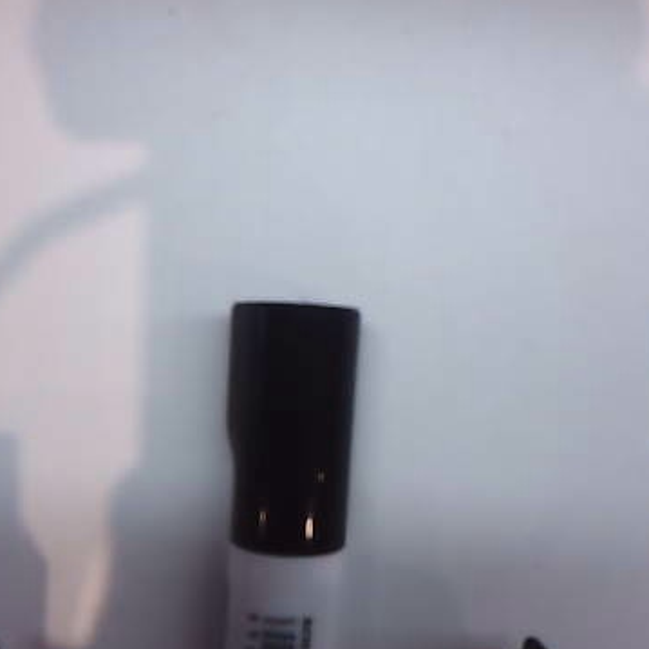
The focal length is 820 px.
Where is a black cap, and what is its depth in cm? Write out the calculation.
Location: (293, 351)
Opposite edges: (284, 554), (296, 305)
Size in pixels = √((296 - 284)² + (554 - 305)²) = 249 px
True size ≈ 3.1 cm
Depth = focal length · true size / size in pixels = 820 · 3.1 / 249 = 10.2 cm
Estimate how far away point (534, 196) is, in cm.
11.4
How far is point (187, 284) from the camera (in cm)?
11.6
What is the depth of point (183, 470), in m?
0.116
